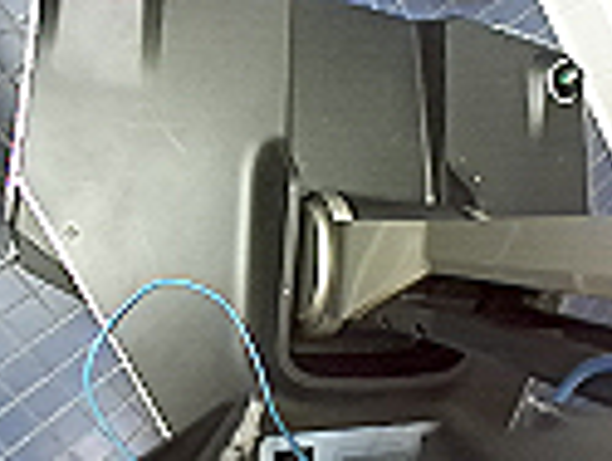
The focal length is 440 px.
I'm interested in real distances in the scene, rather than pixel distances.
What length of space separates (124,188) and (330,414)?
10.79 inches

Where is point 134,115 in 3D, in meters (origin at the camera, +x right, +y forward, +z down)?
(-0.150, 0.385, -0.100)

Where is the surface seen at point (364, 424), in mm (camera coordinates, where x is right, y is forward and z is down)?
(57, 418, 187)

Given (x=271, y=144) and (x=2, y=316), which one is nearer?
(x=271, y=144)

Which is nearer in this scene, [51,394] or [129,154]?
[129,154]

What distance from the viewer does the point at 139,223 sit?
14.68 inches

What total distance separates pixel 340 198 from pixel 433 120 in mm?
219

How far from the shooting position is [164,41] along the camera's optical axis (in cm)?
40.4

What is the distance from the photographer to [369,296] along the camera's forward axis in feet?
0.959

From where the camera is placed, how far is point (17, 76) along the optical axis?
2.029 ft

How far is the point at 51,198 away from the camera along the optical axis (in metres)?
0.352

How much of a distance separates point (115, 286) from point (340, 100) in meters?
0.304

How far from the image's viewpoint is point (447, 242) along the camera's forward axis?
238 mm

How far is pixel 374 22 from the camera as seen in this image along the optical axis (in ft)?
1.707

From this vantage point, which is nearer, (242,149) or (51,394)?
(242,149)

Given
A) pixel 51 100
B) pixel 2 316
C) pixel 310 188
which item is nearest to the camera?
pixel 51 100

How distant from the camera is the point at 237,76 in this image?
424 mm

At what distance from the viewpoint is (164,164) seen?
0.387m

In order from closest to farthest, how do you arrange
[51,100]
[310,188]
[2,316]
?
[51,100], [310,188], [2,316]

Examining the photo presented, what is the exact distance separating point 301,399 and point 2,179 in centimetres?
52.4

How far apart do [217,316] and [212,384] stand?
59 mm

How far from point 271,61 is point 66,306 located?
47.0 centimetres

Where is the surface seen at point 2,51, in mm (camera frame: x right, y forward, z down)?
(-425, 615, -250)
